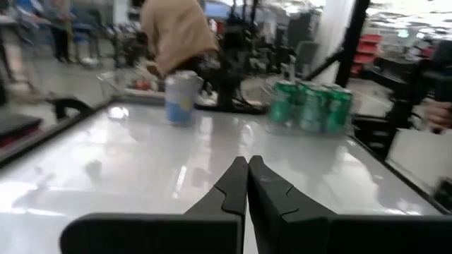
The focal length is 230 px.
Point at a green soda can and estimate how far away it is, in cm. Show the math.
Pixel: (318, 92)
Edge pixels: (309, 131), (319, 87)
Span in pixels = √((319 − 309)² + (131 − 87)²) = 45 px
True span ≈ 12.6 cm
Depth = focal length × true span ÷ span in pixels = 230 × 12.6 ÷ 45 = 64.4 cm
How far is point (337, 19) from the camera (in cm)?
372.2
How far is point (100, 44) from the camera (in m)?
4.902
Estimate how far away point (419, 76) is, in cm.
71.7
